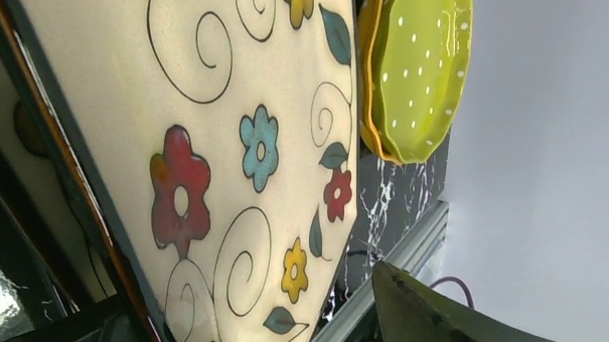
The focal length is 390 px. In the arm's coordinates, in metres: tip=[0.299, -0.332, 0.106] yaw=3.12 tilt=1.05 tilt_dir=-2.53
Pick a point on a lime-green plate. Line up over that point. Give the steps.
Lime-green plate: pixel (422, 48)
Where the gripper would land: (135, 221)
Error right in the image ≈ 0.303 m
Error up in the image ≈ 0.105 m
Image right, in the arm's axes = (cos(yaw), sin(yaw)) = (cos(3.12), sin(3.12)) = (-1.000, 0.022)
Image up, in the arm's axes = (-sin(yaw), cos(yaw)) = (-0.022, -1.000)
Move = error right · image right + error up · image up = 0.303 · (-1.000, 0.022) + 0.105 · (-0.022, -1.000) = (-0.305, -0.098) m
Goal = tip + move = (0.299, -0.332) + (-0.305, -0.098) = (-0.006, -0.430) m
Length of the move = √((-0.305)² + (-0.098)²) = 0.320 m
Lined up before the move (within 0.02 m)? 0.320 ≥ 0.02, so no
